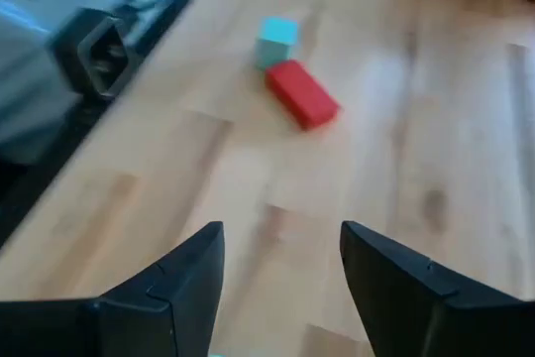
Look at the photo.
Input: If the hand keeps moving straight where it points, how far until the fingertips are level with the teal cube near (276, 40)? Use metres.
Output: 0.180 m in the pointing direction.
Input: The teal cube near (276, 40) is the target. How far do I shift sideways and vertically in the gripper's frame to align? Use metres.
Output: It's 0.006 m to the right and 0.069 m up.
